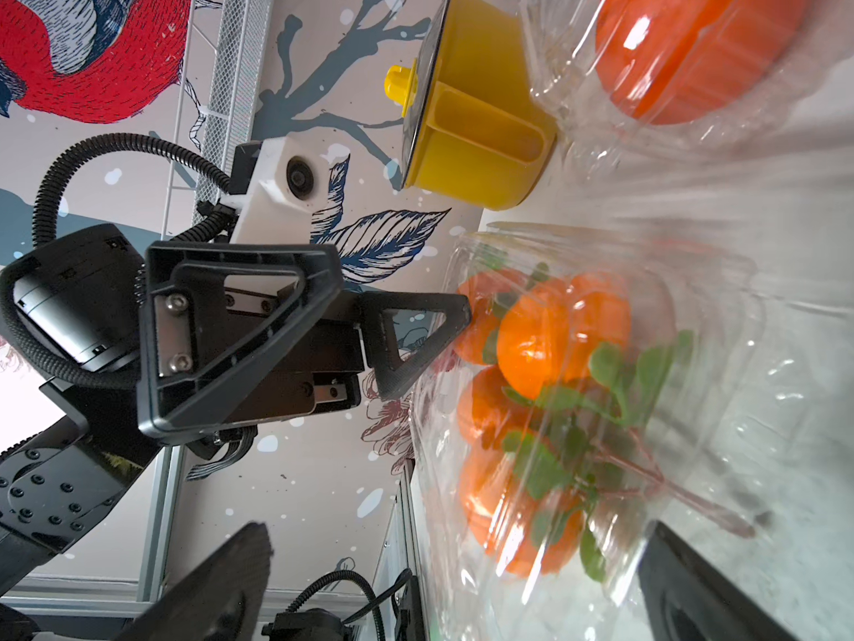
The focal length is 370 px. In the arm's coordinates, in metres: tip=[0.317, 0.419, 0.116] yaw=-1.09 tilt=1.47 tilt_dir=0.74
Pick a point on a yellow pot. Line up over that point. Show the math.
Yellow pot: at (480, 134)
Where the gripper would land: (754, 589)
Error right in the image ≈ 0.017 m (measured parallel to the ground, though from here the point appears left of the landing spot)
Error up in the image ≈ 0.266 m
Image right, in the arm's axes = (cos(yaw), sin(yaw)) = (cos(-1.09), sin(-1.09)) = (0.462, -0.887)
Image up, in the arm's axes = (-sin(yaw), cos(yaw)) = (0.887, 0.462)
Move = error right × image right + error up × image up = 0.017 × (0.462, -0.887) + 0.266 × (0.887, 0.462) = (0.244, 0.108) m
Goal = tip + move = (0.317, 0.419) + (0.244, 0.108) = (0.561, 0.527) m
Length of the move = √(0.244² + 0.108²) = 0.267 m
Lined up before the move (within 0.02 m)? 0.267 ≥ 0.02, so no
